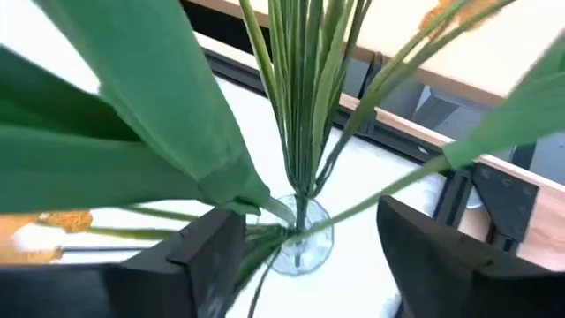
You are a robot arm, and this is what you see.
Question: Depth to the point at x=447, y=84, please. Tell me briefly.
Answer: The depth is 32.6 cm.

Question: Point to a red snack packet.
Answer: I don't see any red snack packet in this image.

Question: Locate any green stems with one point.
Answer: x=300, y=106

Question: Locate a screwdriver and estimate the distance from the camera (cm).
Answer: I can't answer that: there isn't a screwdriver in the photo.

